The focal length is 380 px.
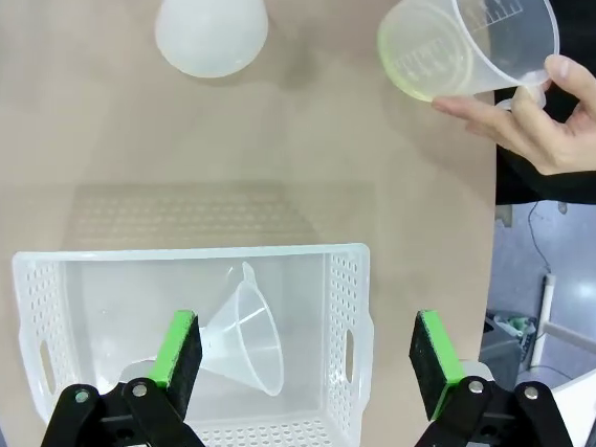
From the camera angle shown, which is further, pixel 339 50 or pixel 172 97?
pixel 339 50

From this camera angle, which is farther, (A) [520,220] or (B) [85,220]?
(A) [520,220]

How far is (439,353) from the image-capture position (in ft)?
0.375

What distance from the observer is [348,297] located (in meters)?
0.326

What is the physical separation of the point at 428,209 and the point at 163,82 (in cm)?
29.7

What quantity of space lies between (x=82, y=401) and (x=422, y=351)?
4.44 inches

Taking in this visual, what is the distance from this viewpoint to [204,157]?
0.337 metres

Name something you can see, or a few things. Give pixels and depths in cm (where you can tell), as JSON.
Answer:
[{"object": "clear funnel", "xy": [249, 326]}, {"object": "frosted conical flask", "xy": [211, 17], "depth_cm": 23.6}, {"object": "clear beaker", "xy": [469, 32]}]

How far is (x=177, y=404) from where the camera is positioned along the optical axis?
10.4 cm

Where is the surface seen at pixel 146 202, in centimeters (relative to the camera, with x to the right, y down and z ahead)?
(-13.8, -1.9, 32.8)

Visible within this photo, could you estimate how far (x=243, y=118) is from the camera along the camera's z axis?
0.341m

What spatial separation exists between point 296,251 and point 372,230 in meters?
0.119

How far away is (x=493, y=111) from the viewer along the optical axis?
0.787ft

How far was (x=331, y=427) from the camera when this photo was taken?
1.170ft

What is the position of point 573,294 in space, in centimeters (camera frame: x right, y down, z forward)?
(153.8, 39.8, 170.9)

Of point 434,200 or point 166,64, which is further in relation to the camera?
point 434,200

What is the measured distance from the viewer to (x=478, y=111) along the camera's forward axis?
24.5 cm

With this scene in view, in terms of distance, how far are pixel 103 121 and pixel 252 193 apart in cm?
15.8
